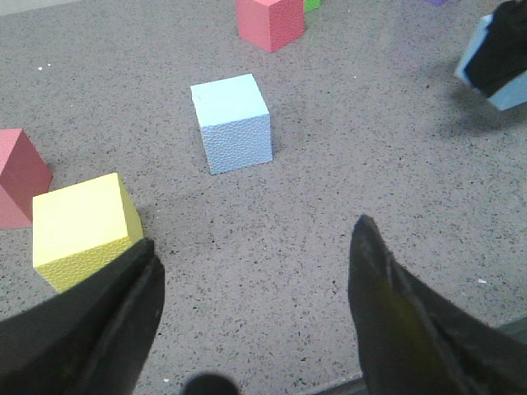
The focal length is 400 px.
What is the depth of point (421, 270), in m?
0.30
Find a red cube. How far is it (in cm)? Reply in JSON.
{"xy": [269, 24], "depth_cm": 47.8}
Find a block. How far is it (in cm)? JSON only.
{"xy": [26, 177], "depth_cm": 34.4}
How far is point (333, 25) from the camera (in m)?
0.54
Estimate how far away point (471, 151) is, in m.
0.38
